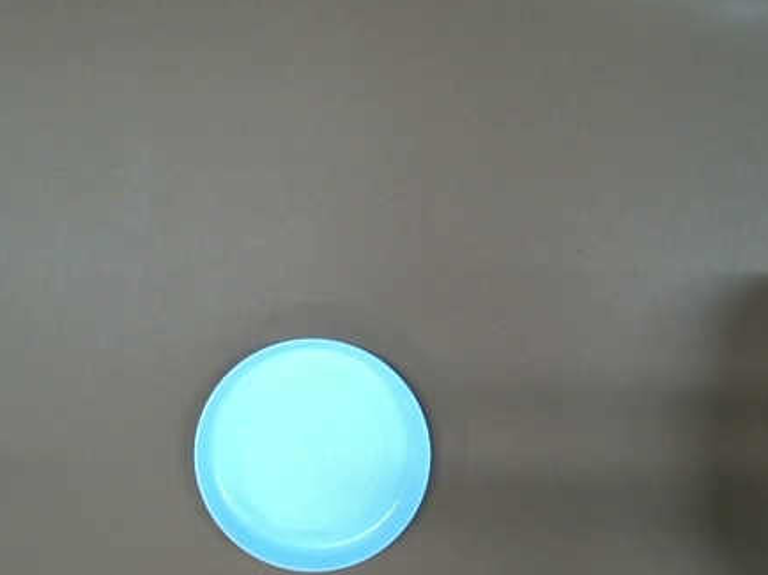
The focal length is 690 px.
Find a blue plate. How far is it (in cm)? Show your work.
Position in the image: (312, 452)
Edge pixels: (229, 539), (396, 372)
Apparent size = sqrt((396 - 229)^2 + (539 - 372)^2) = 236 px
Actual size ≈ 18.7 cm
Depth = focal length * actual size / apparent size = 690 * 18.7 / 236 = 54.7 cm
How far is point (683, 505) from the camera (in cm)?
56.2
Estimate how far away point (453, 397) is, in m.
0.55
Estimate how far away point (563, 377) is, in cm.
55.3
